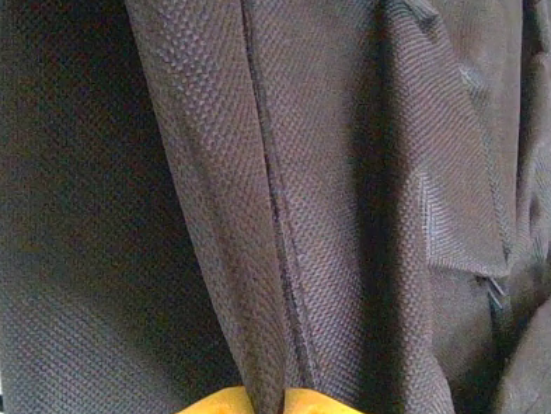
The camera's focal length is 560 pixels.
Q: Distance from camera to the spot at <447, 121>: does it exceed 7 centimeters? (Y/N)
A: Y
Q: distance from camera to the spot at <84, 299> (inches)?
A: 4.5 inches
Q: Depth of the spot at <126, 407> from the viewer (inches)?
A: 4.6 inches
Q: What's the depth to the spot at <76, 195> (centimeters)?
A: 11.2 centimeters
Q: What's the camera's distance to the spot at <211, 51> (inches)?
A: 3.5 inches
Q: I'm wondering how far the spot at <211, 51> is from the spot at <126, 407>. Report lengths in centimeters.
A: 7.6 centimeters
